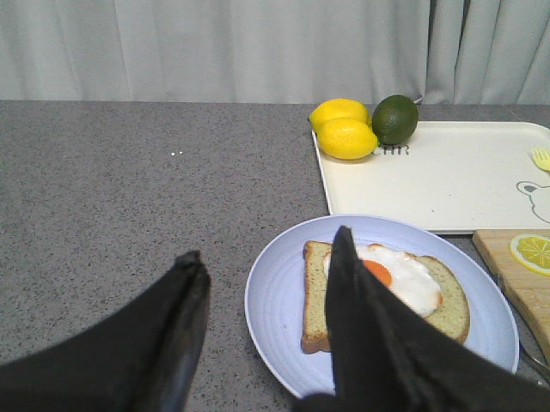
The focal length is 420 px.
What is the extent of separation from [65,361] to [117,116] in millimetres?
696

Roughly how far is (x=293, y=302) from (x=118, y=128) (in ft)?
1.43

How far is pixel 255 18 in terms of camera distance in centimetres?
67.2

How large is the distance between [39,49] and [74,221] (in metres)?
0.36

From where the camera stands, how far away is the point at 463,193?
54.2cm

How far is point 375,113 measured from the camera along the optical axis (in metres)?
0.63

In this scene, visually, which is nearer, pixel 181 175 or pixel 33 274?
pixel 33 274

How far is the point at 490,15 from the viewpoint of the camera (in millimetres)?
692

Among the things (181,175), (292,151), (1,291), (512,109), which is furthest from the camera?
(512,109)

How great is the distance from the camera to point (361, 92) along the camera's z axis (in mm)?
762

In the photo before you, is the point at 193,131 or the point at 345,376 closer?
the point at 345,376

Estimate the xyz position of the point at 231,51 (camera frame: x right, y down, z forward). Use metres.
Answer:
(-0.073, -0.224, 0.702)

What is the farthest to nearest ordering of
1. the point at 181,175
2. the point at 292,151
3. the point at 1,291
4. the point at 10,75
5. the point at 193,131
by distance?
the point at 10,75
the point at 193,131
the point at 292,151
the point at 181,175
the point at 1,291

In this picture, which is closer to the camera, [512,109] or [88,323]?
[88,323]

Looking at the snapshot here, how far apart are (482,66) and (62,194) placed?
2.294 feet

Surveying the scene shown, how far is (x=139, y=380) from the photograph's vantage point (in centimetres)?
6.5

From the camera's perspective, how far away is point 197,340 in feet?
0.32

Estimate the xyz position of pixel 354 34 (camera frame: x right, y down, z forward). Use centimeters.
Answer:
(13.0, -25.2, 69.9)

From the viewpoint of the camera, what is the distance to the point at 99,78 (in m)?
0.72

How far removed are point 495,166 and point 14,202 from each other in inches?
24.77

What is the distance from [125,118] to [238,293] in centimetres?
42.0

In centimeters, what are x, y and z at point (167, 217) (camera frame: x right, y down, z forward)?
(-12.7, 3.6, 49.2)

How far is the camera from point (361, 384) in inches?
3.56
